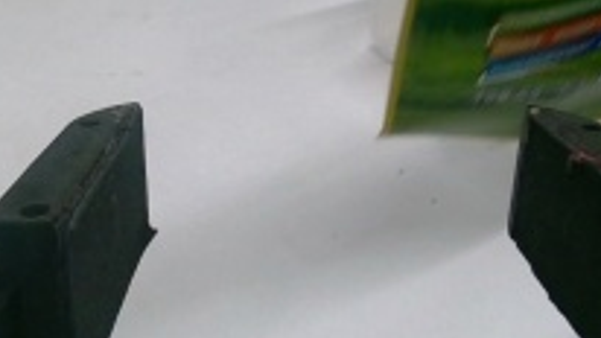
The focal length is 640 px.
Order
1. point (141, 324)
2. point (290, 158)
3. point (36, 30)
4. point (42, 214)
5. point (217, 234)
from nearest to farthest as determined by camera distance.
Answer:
point (42, 214)
point (141, 324)
point (217, 234)
point (290, 158)
point (36, 30)

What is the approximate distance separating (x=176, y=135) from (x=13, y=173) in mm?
75

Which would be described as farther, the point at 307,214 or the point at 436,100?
the point at 307,214

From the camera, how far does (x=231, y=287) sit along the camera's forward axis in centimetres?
23.9

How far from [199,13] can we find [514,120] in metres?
0.262

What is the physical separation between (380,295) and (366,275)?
10 mm

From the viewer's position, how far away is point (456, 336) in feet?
0.762

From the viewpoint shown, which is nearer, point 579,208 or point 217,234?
point 579,208

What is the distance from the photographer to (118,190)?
8.6 cm

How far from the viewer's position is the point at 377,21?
1.210 ft

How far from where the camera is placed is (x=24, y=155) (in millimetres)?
284

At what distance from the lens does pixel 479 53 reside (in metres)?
0.168

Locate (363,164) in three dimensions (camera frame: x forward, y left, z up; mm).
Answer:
(301, -29, 3)

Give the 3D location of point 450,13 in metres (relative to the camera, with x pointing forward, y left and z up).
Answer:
(0.158, -0.037, 0.039)

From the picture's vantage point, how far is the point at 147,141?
0.299m

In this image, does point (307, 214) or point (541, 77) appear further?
point (307, 214)

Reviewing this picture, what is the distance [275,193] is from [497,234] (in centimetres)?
9.5

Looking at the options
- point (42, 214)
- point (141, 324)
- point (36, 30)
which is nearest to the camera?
point (42, 214)

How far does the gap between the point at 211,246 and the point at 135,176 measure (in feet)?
0.530

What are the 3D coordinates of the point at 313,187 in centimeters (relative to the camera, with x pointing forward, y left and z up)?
(28.4, -0.5, -0.8)

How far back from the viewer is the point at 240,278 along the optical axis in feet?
0.796

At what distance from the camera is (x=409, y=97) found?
0.177 metres
